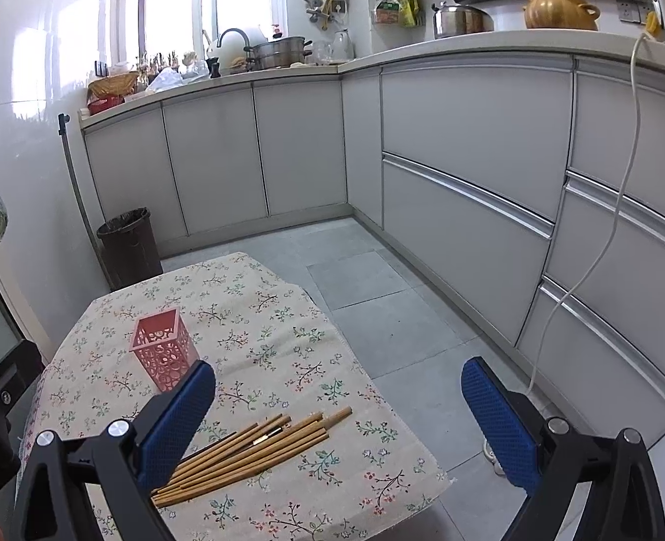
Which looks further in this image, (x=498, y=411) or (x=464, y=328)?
(x=464, y=328)

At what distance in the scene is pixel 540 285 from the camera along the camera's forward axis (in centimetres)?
53.4

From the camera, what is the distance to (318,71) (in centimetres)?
115.5

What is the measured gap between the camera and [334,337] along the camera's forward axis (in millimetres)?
481

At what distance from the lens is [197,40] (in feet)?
4.484

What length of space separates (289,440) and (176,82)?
1397 millimetres

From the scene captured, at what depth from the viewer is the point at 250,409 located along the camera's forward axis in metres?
0.374

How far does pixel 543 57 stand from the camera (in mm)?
351

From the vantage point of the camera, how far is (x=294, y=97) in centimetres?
120.3

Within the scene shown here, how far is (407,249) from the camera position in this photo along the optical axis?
108.4 centimetres

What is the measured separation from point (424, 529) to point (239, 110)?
150.5cm

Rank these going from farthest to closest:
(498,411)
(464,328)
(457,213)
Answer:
(464,328)
(457,213)
(498,411)

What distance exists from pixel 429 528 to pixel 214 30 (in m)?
2.420

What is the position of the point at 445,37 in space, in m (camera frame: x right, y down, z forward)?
(0.386, -0.819, 0.782)

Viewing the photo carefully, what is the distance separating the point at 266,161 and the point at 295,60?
566 millimetres

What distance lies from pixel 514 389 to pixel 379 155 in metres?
0.916

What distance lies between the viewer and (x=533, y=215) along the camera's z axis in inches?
20.27

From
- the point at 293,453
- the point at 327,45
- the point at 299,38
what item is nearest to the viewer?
the point at 293,453

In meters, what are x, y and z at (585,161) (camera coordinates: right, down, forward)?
(0.425, -0.188, 0.358)

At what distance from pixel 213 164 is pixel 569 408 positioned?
4.976 feet

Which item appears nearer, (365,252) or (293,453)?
(293,453)

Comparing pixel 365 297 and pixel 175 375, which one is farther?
pixel 365 297

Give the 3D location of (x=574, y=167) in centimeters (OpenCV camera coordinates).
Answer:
(42.0, -18.3, 38.5)
